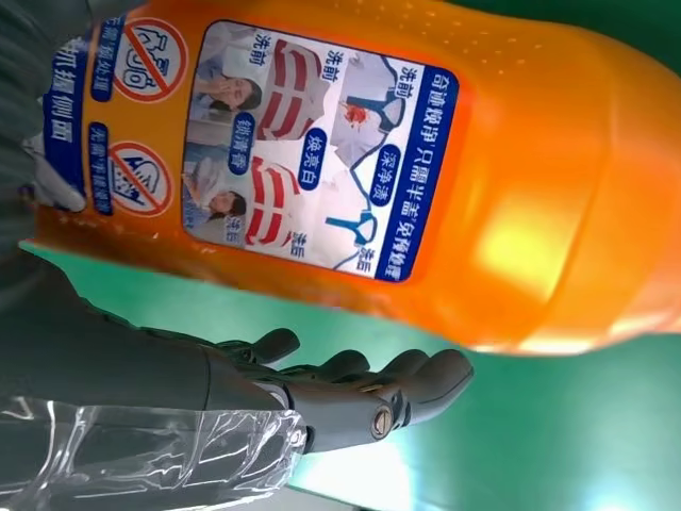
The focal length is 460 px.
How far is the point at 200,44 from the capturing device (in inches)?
4.99

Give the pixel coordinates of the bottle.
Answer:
(494, 191)

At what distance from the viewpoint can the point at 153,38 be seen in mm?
126

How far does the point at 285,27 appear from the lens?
0.13 m

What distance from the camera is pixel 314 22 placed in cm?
12.6

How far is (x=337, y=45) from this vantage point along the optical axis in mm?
126
